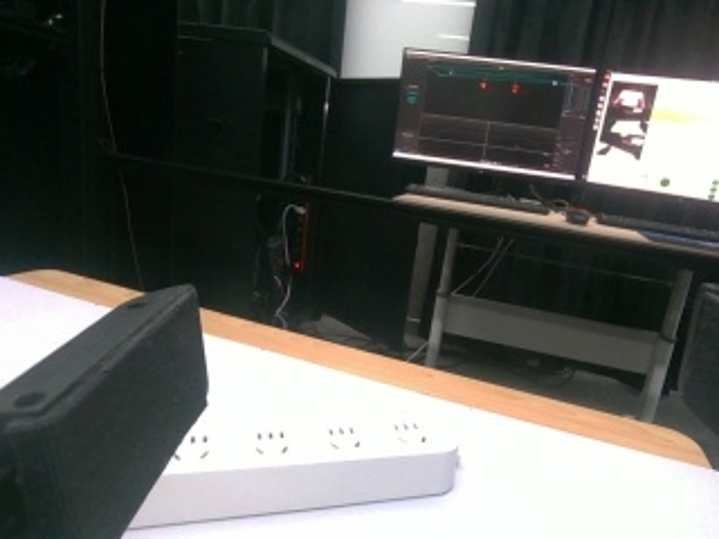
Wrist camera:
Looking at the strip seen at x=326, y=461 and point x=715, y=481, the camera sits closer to the strip seen at x=326, y=461.
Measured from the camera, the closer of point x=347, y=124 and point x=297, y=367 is point x=297, y=367.
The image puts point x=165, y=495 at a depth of 10.0 inches.
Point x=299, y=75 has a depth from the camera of 83.3 inches.
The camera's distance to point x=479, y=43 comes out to 82.7 inches.
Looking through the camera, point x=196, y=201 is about 67.3 inches away.
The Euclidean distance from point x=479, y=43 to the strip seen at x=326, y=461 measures 86.6 inches.
